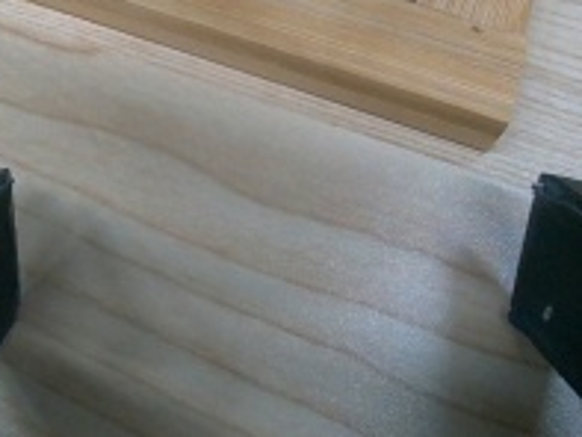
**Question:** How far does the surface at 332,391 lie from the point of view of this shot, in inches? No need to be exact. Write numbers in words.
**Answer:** Four inches.

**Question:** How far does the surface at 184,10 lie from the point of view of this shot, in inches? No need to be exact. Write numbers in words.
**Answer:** Four inches.

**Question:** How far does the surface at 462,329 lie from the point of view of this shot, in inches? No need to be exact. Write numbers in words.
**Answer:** Four inches.

